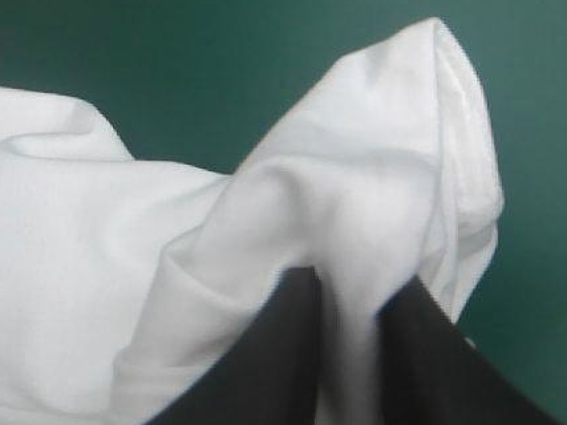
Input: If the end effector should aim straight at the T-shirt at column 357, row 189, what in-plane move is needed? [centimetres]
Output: Slide 0.1 cm to the right and 2.8 cm up.
